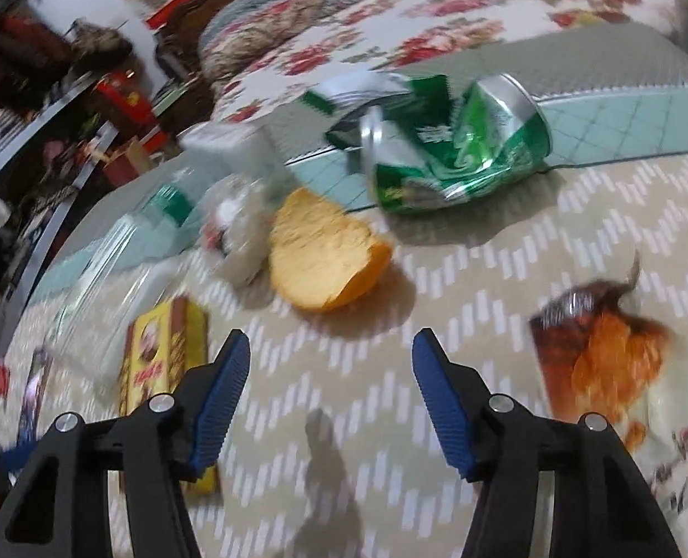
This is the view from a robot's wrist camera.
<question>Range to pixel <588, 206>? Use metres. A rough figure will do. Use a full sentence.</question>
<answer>The z-distance from the camera to pixel <588, 206> is 0.14 m.</answer>
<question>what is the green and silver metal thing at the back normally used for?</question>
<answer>holding a drink</answer>
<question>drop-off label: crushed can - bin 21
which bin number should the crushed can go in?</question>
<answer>bin 21</answer>
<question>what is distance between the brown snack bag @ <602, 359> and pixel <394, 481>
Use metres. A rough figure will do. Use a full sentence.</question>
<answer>Going straight from the brown snack bag @ <602, 359> to pixel <394, 481> covers 0.09 m.</answer>
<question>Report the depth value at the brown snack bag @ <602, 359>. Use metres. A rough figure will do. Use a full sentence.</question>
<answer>The brown snack bag @ <602, 359> appears at a camera distance of 0.09 m.</answer>
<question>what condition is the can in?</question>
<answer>the can is crushed and bent.</answer>
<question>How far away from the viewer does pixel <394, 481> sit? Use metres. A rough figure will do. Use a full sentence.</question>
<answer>The distance from the camera to pixel <394, 481> is 0.12 m.</answer>
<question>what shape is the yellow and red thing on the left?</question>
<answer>it's a rectangular box shape.</answer>
